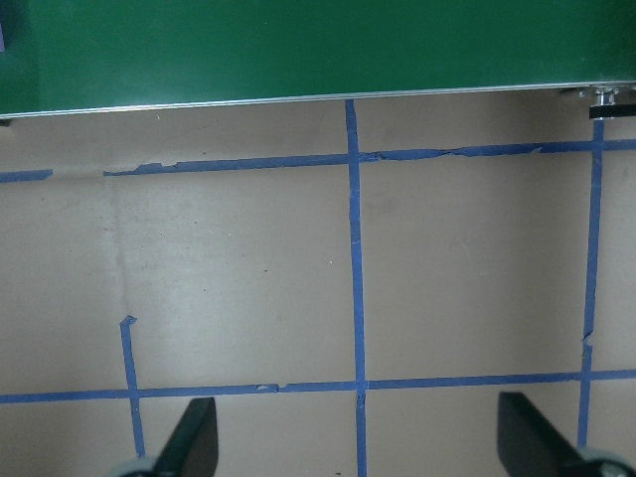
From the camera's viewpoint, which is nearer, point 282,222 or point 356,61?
point 356,61

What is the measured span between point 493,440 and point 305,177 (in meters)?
0.350

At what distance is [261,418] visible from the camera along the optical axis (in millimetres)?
501

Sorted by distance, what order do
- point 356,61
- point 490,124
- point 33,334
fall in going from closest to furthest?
point 356,61, point 490,124, point 33,334

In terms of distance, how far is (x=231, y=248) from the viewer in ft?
1.543

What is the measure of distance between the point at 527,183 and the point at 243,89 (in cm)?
28.7

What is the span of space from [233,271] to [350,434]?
220 millimetres

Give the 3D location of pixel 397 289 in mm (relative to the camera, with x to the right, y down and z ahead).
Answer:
(77, 54, 475)

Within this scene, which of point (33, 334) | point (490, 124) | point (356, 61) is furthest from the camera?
point (33, 334)

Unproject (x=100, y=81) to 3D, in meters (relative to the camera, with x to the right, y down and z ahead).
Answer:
(-0.181, -0.128, 0.376)

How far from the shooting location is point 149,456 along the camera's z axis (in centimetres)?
51.1

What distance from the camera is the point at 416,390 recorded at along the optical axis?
493mm

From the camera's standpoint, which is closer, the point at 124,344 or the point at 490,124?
the point at 490,124

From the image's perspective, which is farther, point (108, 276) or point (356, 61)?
point (108, 276)

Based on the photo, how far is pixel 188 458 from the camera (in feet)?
0.376

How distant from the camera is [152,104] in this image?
0.378 metres

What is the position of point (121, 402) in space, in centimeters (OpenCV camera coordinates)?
(-21.8, 18.0, 50.0)

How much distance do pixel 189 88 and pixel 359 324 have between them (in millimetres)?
280

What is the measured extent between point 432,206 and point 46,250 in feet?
1.306

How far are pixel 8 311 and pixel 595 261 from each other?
2.012 feet

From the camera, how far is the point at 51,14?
1.213 feet

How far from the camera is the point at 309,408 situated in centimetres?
49.8

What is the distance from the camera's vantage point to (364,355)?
487 mm
